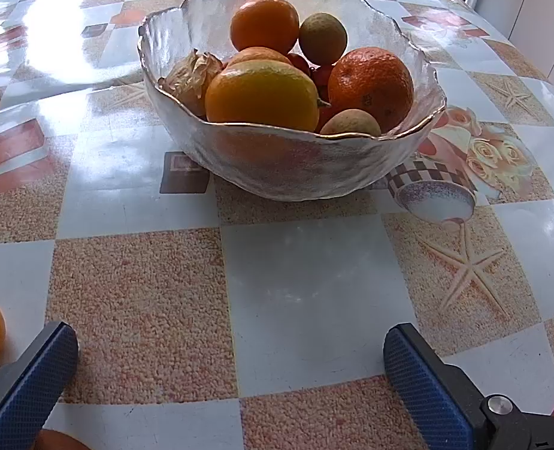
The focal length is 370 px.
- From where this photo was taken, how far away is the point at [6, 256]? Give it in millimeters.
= 118
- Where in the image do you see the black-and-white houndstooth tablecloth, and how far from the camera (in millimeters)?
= Black-and-white houndstooth tablecloth not found.
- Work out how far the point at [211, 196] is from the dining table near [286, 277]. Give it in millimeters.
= 46
